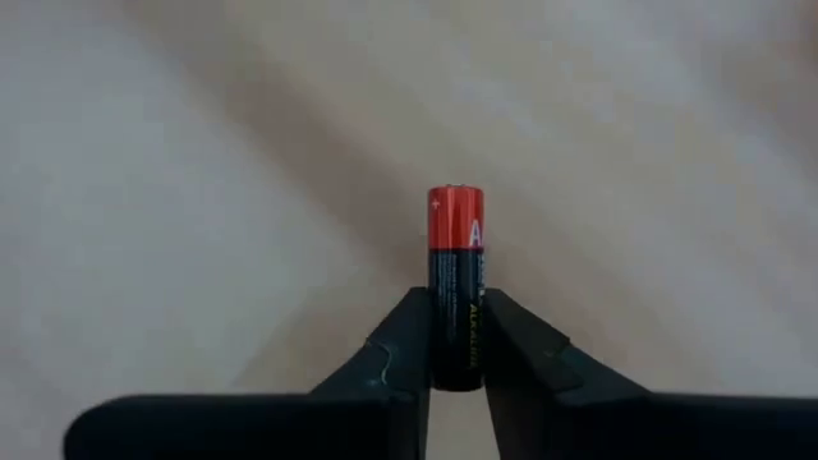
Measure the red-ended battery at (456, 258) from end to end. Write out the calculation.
Actual span ≈ 4.8 cm
Edges: (456, 185), (456, 390)
Span in the image = 390 - 185 = 205 px
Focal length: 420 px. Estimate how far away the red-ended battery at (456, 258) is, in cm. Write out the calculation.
Depth = focal length · actual span / span in the image = 420 · 4.8 / 205 = 9.8 cm
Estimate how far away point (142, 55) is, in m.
0.164
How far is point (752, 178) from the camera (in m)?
0.150
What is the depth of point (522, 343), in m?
0.072
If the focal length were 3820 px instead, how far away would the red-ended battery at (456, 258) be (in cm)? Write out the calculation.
Depth = focal length · actual span / span in the image = 3820 · 4.8 / 205 = 89.4 cm
